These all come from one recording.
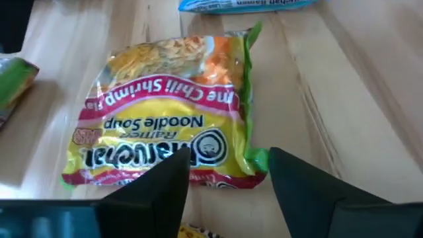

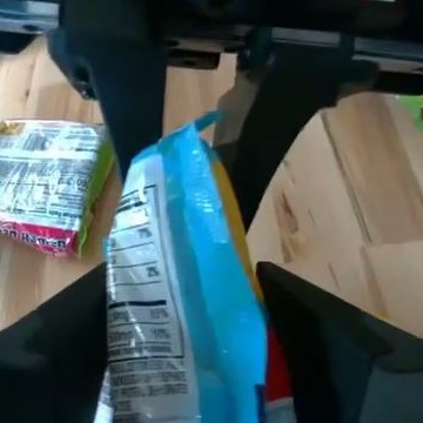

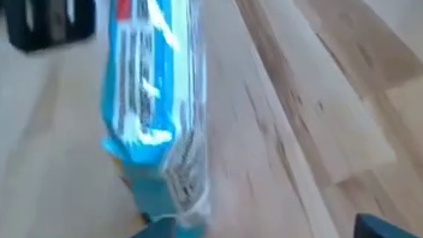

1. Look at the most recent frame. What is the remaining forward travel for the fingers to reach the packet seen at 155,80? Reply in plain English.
In the gripper's forward direction, the gap from the tips to the packet seen at 155,80 measures 0.05 meters.
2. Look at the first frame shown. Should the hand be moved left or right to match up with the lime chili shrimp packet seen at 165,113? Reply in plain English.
Compared with the jaws, the lime chili shrimp packet seen at 165,113 is off to the left.
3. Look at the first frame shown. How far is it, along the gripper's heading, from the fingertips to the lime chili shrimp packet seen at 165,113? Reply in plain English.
The axial distance from the jaws to the lime chili shrimp packet seen at 165,113 is 0.03 meters.
